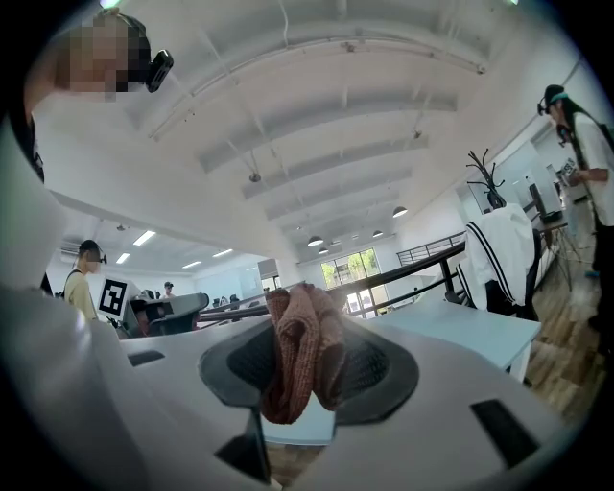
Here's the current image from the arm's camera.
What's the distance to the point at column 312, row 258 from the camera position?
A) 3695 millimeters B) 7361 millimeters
B

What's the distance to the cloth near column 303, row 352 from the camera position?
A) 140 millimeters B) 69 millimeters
B

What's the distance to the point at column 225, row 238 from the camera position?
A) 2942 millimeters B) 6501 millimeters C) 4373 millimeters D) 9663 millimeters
A

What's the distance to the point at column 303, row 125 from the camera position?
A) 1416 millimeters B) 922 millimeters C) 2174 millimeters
C

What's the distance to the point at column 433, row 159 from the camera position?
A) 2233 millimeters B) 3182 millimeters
B

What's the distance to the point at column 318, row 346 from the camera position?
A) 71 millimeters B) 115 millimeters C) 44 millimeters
A

